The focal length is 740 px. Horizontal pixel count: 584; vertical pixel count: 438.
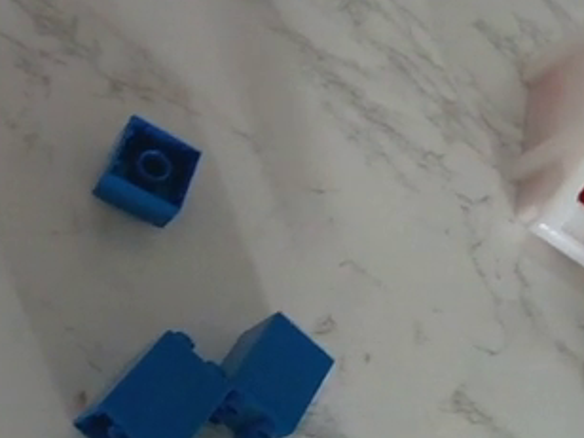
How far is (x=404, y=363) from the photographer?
359mm

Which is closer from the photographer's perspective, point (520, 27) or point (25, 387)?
point (25, 387)

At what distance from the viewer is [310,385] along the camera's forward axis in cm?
28.9

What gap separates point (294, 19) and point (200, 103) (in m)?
0.091

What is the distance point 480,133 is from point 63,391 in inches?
11.93

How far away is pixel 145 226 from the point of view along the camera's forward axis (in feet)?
1.039

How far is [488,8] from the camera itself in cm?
52.9

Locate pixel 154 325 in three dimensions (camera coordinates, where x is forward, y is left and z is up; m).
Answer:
(0.300, 0.054, -0.043)

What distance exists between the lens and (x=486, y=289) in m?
0.411

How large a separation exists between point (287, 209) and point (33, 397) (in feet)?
0.478

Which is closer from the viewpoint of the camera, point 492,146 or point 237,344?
point 237,344

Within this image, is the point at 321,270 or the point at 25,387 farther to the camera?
the point at 321,270

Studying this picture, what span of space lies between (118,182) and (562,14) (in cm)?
43.1

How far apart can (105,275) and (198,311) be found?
4.0 centimetres

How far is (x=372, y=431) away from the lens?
13.12 inches

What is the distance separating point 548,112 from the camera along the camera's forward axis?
1.550 ft

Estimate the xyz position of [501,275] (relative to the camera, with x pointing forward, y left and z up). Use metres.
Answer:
(0.423, -0.122, -0.033)

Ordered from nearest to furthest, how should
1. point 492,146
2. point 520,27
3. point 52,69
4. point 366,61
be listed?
point 52,69
point 366,61
point 492,146
point 520,27

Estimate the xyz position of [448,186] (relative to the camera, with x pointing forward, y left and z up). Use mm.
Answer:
(429, -91, 19)

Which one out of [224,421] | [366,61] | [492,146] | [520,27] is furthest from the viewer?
[520,27]

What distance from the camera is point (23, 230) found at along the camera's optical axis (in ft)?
0.950

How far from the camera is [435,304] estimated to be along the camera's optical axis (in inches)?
15.19

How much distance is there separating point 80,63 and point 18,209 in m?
0.076
